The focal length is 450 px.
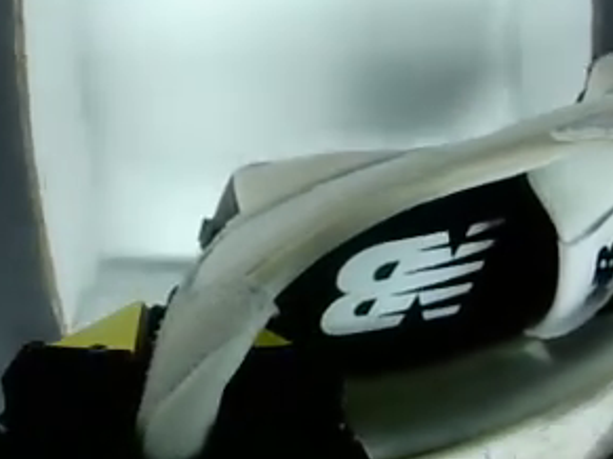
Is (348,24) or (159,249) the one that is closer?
(348,24)

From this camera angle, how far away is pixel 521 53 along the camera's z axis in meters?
0.338

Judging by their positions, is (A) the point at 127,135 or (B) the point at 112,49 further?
(A) the point at 127,135

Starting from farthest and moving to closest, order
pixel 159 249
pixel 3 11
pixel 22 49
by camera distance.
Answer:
pixel 159 249 > pixel 3 11 > pixel 22 49

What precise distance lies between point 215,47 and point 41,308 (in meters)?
0.286

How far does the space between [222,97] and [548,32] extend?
26.9 centimetres

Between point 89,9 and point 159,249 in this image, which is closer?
point 89,9

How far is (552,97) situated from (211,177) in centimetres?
28.2

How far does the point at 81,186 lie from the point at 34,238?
0.087 meters

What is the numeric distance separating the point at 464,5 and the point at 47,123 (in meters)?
0.325

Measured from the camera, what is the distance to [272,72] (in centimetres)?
30.7

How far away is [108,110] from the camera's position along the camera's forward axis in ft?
0.962

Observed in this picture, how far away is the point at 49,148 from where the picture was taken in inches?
8.58

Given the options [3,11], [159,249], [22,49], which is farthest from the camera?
[159,249]

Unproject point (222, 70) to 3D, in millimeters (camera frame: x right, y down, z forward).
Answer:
(-58, -113, 299)

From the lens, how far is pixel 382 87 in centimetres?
33.1

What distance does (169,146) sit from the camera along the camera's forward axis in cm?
31.4

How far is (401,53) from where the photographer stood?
12.74 inches

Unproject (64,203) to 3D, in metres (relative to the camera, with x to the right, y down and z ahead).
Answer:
(-0.152, -0.013, 0.252)

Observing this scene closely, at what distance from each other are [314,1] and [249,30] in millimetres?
54

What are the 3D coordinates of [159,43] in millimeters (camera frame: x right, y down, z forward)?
(-101, -131, 280)

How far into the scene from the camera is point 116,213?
330 millimetres

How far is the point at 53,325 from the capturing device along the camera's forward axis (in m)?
0.370
